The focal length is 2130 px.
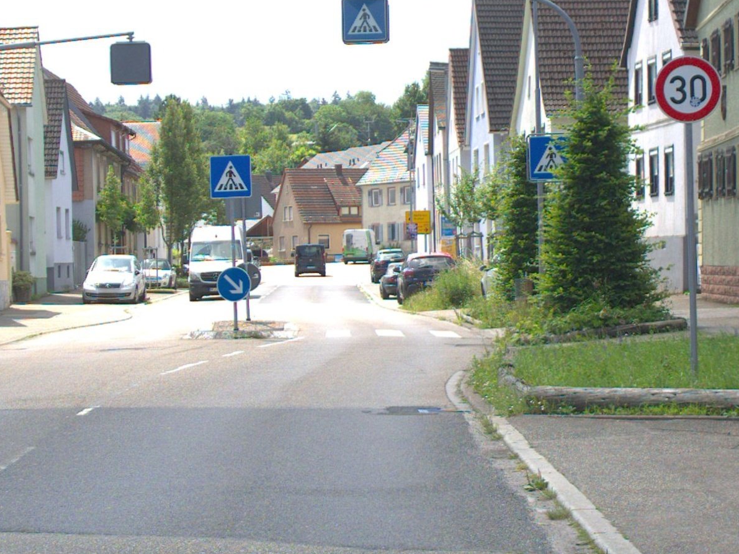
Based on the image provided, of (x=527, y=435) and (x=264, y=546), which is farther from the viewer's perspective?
(x=527, y=435)

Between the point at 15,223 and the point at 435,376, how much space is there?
118ft

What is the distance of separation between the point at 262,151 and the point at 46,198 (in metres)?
36.5

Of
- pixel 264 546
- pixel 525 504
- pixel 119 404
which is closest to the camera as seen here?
pixel 264 546

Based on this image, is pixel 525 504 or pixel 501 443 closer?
pixel 525 504

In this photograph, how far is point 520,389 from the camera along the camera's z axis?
21.4 m

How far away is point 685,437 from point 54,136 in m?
61.3

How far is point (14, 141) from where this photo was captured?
6095 cm

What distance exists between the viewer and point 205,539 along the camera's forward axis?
11.2m

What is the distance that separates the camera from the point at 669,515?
12.0 m

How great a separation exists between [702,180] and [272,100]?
19190 mm

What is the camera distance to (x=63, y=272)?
79469 millimetres

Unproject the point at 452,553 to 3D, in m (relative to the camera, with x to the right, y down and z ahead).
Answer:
(0.42, 1.40, 10.85)

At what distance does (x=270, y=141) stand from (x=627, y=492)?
24.6 m

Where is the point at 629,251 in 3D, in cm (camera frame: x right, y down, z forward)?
(417, -41, 3420)

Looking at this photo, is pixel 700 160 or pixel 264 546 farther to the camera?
pixel 700 160

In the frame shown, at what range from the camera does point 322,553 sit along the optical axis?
10.7m

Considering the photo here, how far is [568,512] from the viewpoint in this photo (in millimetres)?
12479

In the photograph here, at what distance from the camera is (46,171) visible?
72.7 metres

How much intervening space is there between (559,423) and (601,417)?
1.25 ft

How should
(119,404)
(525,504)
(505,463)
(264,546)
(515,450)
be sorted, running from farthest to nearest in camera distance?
(119,404)
(515,450)
(505,463)
(525,504)
(264,546)

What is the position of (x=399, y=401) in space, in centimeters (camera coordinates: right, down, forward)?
(31, 123, 2127)

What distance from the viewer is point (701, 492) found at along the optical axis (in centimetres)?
1296
